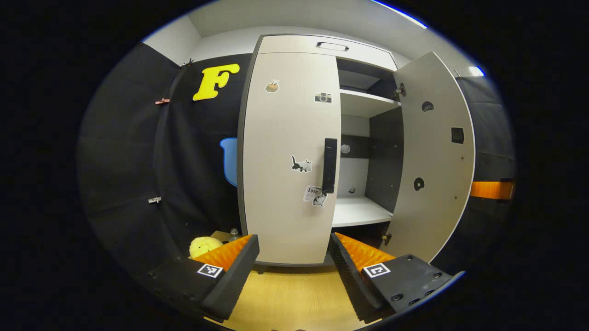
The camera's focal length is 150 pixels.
Could you tell me how far apart point (275, 144) and point (303, 197) really are? Tell me briefly.
17.2 cm
Could you tell me how far apart point (271, 79) and point (173, 148) really are? Tell me briefly.
76.8 cm
Could you tell me how far apart point (192, 200) and point (383, 210) really are? Tell me briefly.
101.3 cm
Depth estimate for point (242, 132), please. Tell me briefly.
35.4 cm from the camera.
Between point (271, 79) and point (173, 148), what's closest to the camera? Tell me briefly.
Looks like point (271, 79).
